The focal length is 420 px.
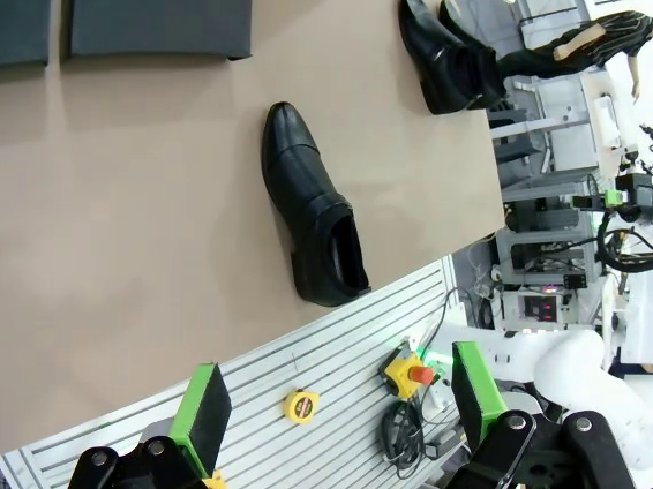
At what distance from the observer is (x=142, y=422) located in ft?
1.79

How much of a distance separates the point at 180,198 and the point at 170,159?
4.7 centimetres

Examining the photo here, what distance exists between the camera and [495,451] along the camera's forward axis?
3.57 inches

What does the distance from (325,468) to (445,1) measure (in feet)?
3.50

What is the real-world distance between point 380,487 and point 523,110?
2590 mm

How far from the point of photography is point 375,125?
684 mm

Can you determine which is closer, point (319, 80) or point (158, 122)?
point (158, 122)

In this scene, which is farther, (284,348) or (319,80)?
(284,348)

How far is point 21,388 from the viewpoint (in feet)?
1.09

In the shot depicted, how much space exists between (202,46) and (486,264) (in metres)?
2.67

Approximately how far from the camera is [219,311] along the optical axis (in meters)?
0.49

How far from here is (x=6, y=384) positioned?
322 millimetres

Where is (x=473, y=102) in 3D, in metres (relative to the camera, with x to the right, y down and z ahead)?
(0.293, -0.285, 0.771)

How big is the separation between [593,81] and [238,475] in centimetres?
241.5

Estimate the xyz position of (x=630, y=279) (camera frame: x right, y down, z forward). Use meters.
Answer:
(1.923, 0.224, 2.164)

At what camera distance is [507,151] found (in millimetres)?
2488

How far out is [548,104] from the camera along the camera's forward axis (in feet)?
11.80

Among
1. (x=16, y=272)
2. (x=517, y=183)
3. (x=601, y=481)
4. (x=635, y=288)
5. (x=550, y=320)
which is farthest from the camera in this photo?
(x=517, y=183)

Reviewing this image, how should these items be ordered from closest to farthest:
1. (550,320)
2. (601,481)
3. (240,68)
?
(601,481) < (240,68) < (550,320)

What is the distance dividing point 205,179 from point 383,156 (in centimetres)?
32.7

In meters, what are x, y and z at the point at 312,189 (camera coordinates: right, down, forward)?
(-0.018, -0.067, 0.509)

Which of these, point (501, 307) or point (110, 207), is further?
point (501, 307)

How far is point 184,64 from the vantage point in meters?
0.47
